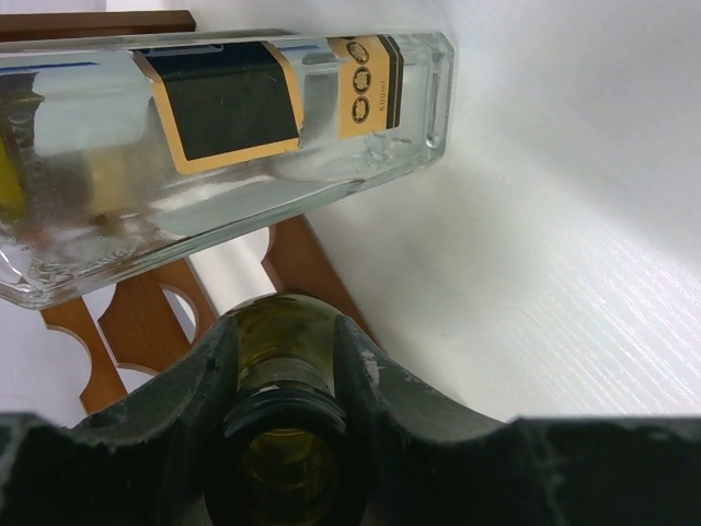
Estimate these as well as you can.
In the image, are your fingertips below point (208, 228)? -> Yes.
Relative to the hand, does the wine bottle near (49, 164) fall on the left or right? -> Confirmed: left.
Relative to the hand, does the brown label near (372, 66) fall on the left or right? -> Confirmed: right.
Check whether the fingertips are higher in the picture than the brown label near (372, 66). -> No.
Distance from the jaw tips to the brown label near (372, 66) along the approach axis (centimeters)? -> 8.7 cm along the approach axis.
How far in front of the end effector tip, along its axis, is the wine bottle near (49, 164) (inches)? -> Around 0.4 in forward.
